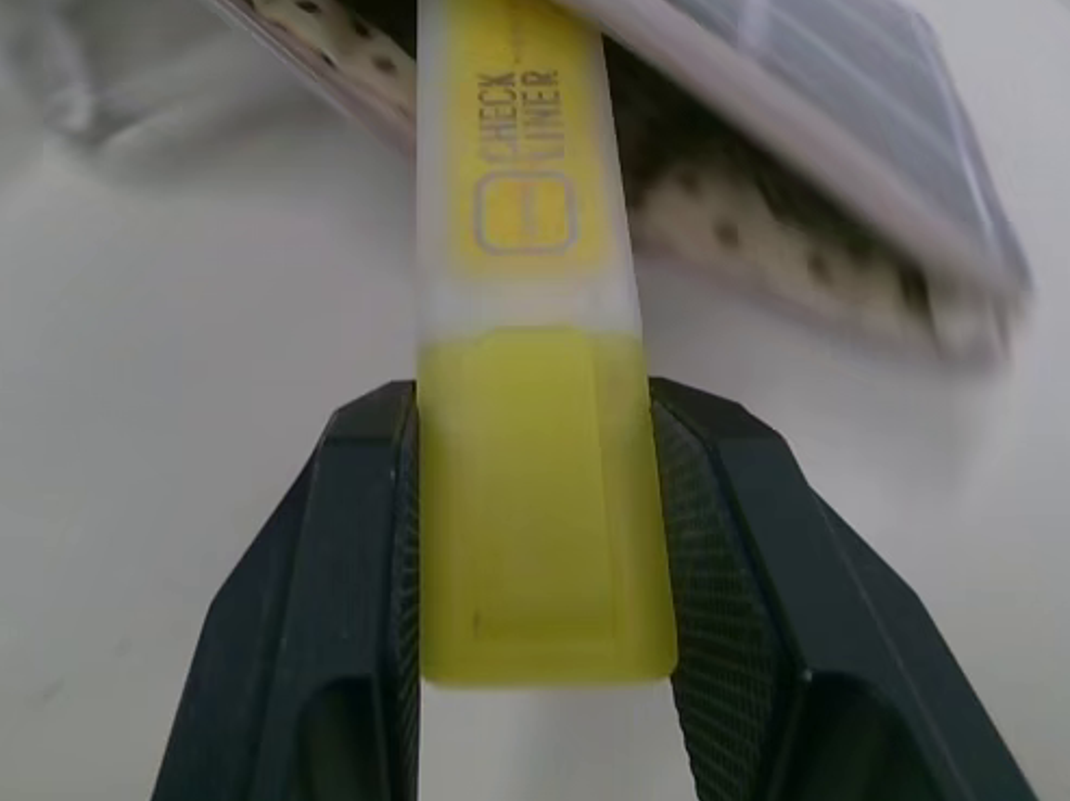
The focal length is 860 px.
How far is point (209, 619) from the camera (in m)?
0.063
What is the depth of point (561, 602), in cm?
7.9
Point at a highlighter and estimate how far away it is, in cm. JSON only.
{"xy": [528, 456], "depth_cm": 8.6}
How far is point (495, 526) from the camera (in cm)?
8.2
